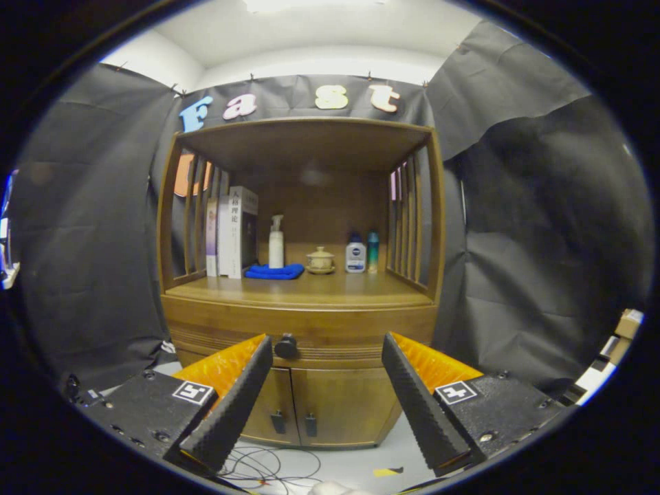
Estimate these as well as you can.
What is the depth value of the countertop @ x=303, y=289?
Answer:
48.0 centimetres from the camera.
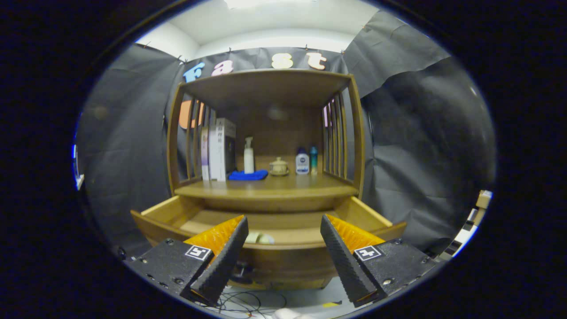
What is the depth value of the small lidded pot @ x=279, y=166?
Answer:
60.5 centimetres from the camera.
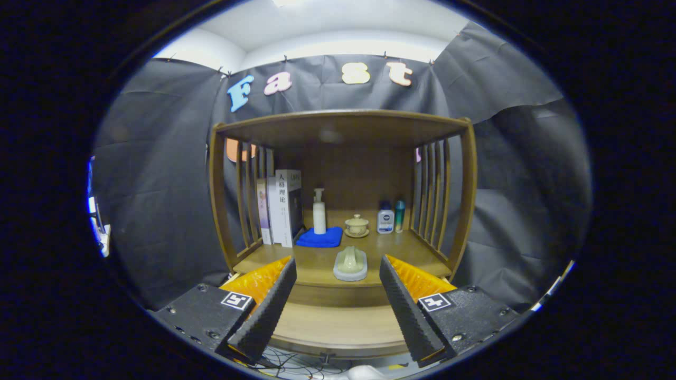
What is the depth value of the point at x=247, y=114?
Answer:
97.0 centimetres from the camera.
